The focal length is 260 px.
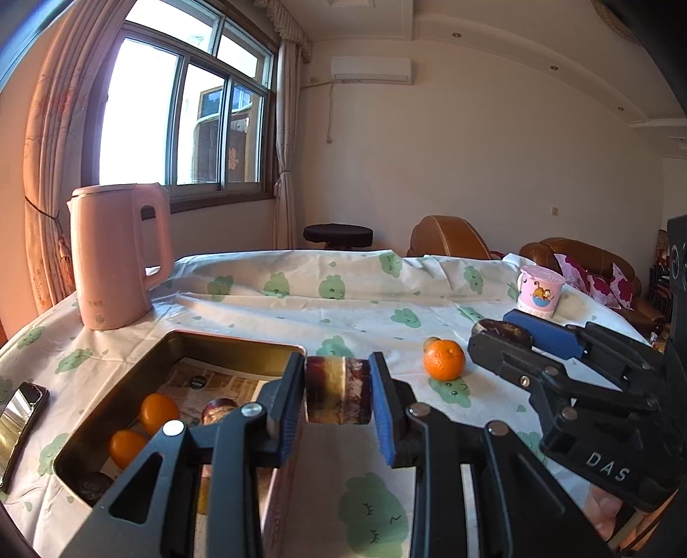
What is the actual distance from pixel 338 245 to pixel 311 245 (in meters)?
0.477

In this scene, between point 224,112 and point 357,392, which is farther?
point 224,112

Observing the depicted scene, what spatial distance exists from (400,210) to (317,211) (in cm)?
84.5

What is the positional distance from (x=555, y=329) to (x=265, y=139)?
2.484 meters

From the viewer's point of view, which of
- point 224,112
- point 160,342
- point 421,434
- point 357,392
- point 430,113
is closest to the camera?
point 421,434

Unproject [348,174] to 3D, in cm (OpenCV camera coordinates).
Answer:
(12.1, -117.3, 240.5)

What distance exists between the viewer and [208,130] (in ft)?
4.600

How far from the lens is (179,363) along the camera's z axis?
9.49 inches

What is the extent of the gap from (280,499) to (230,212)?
1.875m

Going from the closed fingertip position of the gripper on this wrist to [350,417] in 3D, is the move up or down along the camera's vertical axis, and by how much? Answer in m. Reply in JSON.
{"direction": "down", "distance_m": 0.018}

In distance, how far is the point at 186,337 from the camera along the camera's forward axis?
0.778 ft

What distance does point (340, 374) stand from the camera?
106 mm

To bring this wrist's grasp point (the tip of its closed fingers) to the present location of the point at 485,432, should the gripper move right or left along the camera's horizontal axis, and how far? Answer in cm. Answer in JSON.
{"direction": "right", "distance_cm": 4.6}

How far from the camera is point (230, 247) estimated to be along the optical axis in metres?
1.776

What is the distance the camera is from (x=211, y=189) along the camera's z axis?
1.544 meters

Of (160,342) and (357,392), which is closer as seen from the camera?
(357,392)

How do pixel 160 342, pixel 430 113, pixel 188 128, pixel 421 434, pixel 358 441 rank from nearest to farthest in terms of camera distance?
pixel 421 434 < pixel 358 441 < pixel 160 342 < pixel 188 128 < pixel 430 113

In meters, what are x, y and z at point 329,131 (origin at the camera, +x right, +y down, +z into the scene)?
(-0.066, -1.618, 2.269)

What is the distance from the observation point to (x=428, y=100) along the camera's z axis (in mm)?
1938

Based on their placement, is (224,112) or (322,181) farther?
(322,181)

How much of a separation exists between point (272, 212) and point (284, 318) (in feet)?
7.125

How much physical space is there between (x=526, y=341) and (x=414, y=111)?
106.16 inches

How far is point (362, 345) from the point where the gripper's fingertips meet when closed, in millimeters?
188

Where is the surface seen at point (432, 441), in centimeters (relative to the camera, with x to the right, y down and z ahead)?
(2.7, 4.2, 6.3)

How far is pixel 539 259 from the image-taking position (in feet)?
6.279

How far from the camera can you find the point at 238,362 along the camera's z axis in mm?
245

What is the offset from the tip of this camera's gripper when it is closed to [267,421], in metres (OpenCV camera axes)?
(-0.022, 0.006, -0.056)
